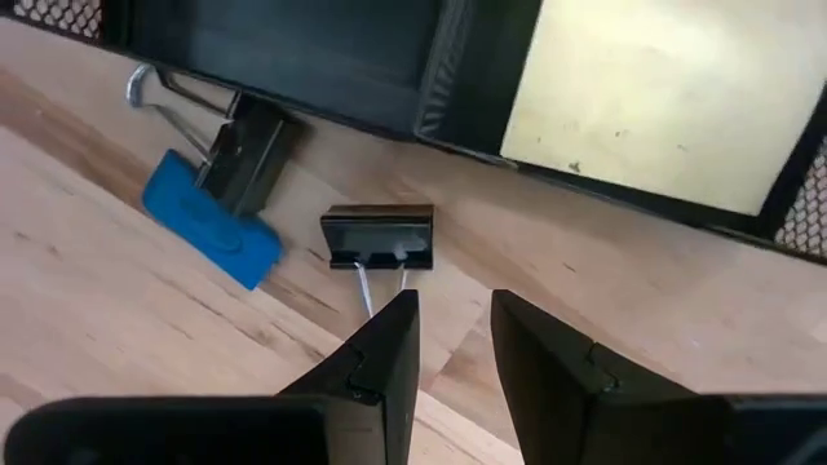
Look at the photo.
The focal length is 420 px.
Is a rightward move in the image the correct choice for getting from the small black binder clip at 376,239 to the blue block at 211,238?
no
Sweeping a sheet leftward across the whole view, which ends up covered first: the blue block at 211,238 or the small black binder clip at 376,239?
the small black binder clip
